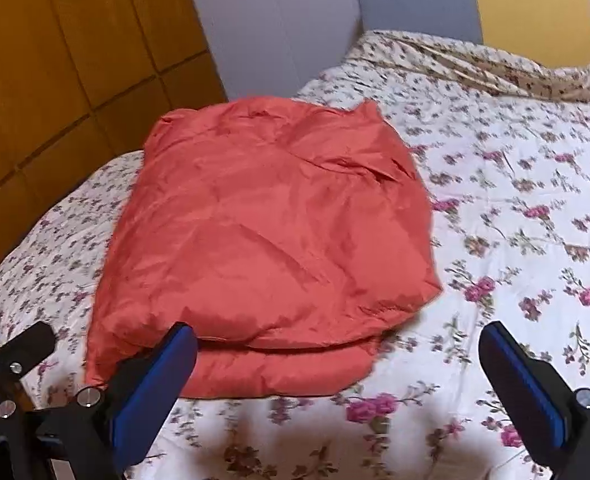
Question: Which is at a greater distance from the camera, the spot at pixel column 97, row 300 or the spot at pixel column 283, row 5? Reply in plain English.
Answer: Between the spot at pixel column 283, row 5 and the spot at pixel column 97, row 300, the one that lies farther from the camera is the spot at pixel column 283, row 5.

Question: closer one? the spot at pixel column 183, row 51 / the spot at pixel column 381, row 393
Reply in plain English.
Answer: When the spot at pixel column 183, row 51 and the spot at pixel column 381, row 393 are compared by distance to the camera, the closer is the spot at pixel column 381, row 393.

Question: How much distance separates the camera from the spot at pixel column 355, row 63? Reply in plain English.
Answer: Along the camera's viewing axis, the spot at pixel column 355, row 63 is 36.8 inches out.

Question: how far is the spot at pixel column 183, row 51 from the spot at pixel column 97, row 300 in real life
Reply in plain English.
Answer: Going straight from the spot at pixel column 97, row 300 to the spot at pixel column 183, row 51 covers 65.2 inches.

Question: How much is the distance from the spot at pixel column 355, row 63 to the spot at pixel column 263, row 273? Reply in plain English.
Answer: From the spot at pixel column 355, row 63 to the spot at pixel column 263, row 273 it is 37.2 inches.

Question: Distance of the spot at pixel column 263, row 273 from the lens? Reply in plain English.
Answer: From the viewpoint of this photo, the spot at pixel column 263, row 273 is 7.6 inches away.

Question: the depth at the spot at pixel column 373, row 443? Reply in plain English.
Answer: Along the camera's viewing axis, the spot at pixel column 373, row 443 is 6.8 inches out.

